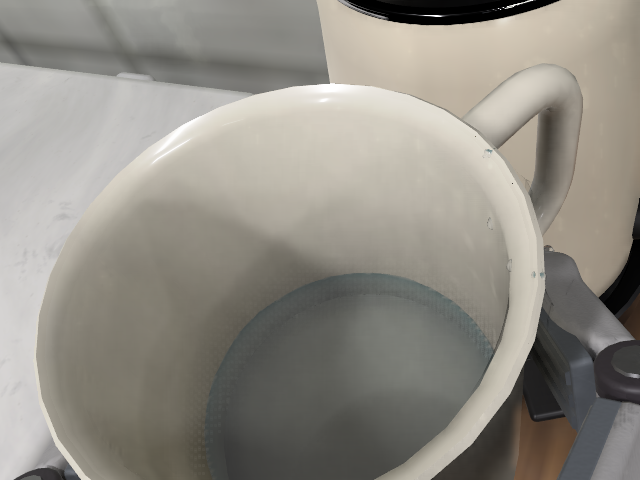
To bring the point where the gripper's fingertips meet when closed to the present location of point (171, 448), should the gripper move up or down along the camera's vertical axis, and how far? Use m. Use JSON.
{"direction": "down", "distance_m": 0.019}

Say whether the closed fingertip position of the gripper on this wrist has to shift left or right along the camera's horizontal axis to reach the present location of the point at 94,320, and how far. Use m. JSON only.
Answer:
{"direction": "left", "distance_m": 0.041}

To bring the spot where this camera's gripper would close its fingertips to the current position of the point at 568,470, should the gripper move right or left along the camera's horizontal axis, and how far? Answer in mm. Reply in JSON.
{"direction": "right", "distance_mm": 29}

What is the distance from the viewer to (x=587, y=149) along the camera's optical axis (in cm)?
23.3

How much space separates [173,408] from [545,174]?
0.10m

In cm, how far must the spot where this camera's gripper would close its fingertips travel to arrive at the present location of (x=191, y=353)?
3.6

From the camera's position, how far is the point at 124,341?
0.386ft

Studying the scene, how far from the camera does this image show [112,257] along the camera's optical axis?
0.11 meters

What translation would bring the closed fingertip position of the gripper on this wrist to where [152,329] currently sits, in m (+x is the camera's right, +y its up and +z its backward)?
(-0.036, 0.004, -0.001)

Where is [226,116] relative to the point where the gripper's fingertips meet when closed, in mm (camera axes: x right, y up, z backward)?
(-19, 47, 9)

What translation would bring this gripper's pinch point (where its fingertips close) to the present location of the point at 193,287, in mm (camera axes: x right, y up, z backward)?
(-30, 12, -11)

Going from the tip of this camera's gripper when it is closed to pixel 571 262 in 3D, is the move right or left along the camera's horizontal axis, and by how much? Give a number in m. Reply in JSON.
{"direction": "right", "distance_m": 0.047}

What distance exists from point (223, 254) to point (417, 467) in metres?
0.08

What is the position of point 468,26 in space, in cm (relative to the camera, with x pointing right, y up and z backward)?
(4.6, 6.6, -19.1)

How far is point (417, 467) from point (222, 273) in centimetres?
8.2

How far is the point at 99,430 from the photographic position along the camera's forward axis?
0.303ft

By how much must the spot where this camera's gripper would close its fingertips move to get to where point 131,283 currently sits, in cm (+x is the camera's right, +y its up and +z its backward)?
(-3.8, 1.4, 0.7)

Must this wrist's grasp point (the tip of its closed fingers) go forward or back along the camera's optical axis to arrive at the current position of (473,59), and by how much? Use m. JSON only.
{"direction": "forward", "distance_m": 0.071}

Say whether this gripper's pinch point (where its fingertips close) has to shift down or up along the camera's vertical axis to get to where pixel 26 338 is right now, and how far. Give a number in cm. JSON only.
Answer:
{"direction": "down", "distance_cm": 4.7}

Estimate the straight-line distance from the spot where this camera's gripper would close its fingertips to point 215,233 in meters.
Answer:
0.04
